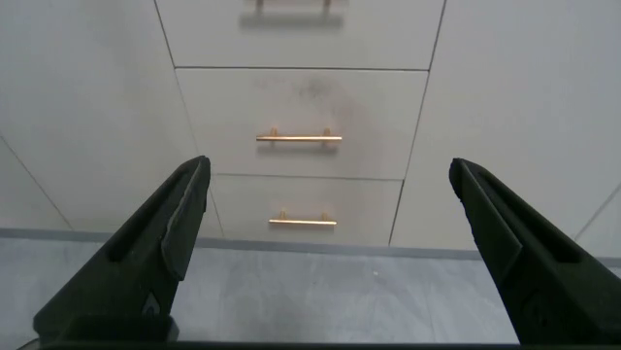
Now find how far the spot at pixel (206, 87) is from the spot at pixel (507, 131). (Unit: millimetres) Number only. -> 494
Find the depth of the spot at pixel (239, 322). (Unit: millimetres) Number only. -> 719
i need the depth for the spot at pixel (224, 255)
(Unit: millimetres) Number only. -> 853
